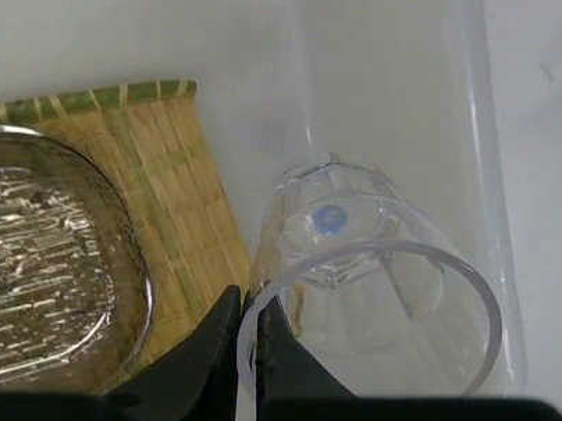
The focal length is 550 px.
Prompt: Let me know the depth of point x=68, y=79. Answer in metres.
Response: The depth is 0.29 metres.

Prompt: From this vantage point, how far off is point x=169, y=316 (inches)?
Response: Estimated at 12 inches.

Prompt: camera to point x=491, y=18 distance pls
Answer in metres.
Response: Close to 0.37 metres.

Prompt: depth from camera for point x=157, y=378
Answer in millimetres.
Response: I'd estimate 82 millimetres.

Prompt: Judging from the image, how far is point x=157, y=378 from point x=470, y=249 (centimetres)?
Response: Close to 35 centimetres.

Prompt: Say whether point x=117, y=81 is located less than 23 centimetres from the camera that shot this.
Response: No.

